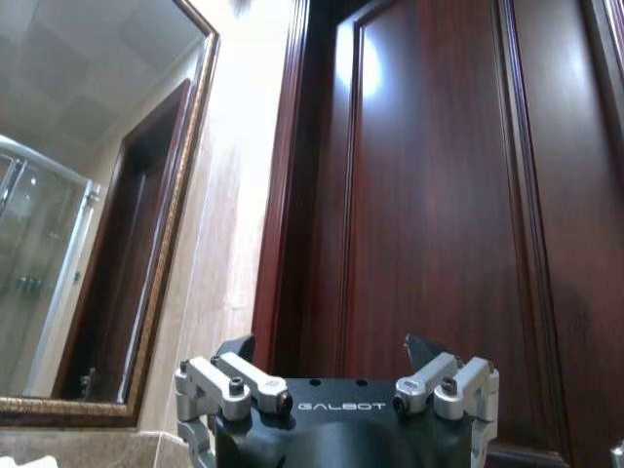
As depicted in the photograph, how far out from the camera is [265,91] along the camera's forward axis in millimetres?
1112

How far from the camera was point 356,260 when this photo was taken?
2.696ft

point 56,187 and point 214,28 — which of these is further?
point 214,28

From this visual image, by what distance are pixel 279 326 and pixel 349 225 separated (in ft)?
0.901

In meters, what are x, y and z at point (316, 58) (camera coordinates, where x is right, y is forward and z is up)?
(0.012, 1.066, 0.453)

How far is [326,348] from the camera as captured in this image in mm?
797

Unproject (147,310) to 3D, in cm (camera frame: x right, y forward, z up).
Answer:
(-50.2, 96.2, -16.7)

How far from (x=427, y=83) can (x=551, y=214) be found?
0.408 m

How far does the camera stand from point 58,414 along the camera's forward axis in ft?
2.525

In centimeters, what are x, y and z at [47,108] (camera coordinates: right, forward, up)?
(-57.9, 69.0, 21.0)

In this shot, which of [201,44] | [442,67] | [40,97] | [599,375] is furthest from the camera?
[201,44]

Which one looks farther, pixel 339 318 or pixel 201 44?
pixel 201 44

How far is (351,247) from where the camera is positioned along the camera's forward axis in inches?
33.16

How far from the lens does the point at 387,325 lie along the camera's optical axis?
721 mm

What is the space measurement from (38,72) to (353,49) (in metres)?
0.845

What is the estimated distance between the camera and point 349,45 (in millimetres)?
1076

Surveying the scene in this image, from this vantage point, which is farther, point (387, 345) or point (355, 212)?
point (355, 212)

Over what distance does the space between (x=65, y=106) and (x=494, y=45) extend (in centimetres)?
101.0

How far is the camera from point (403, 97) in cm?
88.5

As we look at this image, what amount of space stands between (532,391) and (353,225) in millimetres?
476

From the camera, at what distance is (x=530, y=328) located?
560 mm

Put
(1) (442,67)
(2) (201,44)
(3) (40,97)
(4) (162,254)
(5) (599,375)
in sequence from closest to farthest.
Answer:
(5) (599,375) → (3) (40,97) → (1) (442,67) → (4) (162,254) → (2) (201,44)

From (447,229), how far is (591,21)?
401 millimetres
